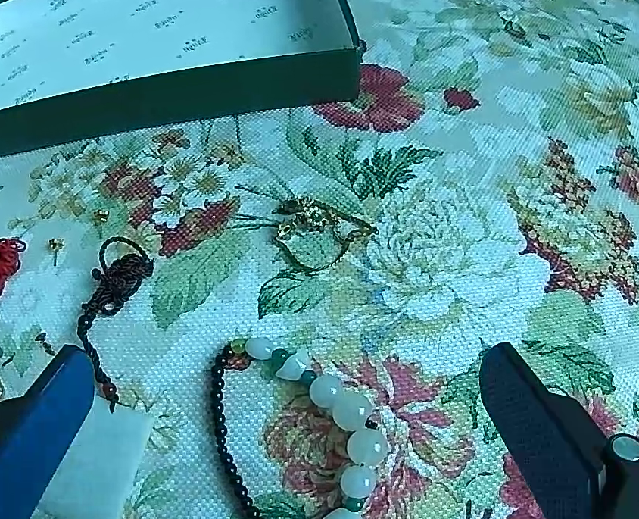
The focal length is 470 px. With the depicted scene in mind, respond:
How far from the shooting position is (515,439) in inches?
3.56

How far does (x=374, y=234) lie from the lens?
20.0 centimetres

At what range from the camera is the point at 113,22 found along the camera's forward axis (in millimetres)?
311

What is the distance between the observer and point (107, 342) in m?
0.18

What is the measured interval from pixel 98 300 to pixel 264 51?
186 mm

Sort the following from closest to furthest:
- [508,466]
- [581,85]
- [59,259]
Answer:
1. [508,466]
2. [59,259]
3. [581,85]

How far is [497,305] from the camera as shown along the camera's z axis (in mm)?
184

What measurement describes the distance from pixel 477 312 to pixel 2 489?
0.562ft

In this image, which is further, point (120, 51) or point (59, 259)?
point (120, 51)

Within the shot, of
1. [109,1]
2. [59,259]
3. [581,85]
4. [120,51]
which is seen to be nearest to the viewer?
[59,259]

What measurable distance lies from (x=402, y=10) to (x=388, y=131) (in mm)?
132

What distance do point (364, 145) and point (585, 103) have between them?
0.15 meters

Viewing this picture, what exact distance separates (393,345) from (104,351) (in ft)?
0.38

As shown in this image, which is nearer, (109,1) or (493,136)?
(493,136)

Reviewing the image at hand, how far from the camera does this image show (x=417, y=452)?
15.5 centimetres

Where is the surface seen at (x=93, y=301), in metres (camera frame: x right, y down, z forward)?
(-0.094, 0.019, 0.180)

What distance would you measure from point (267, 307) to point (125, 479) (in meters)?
0.09

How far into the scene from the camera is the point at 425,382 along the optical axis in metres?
0.17

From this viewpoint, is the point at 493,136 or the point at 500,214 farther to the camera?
the point at 493,136

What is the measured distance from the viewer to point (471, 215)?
207 millimetres

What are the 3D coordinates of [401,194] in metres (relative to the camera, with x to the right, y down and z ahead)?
(0.038, -0.030, 0.214)

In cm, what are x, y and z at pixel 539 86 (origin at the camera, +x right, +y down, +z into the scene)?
(14.1, -10.5, 25.7)

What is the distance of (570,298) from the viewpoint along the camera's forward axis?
0.603 ft
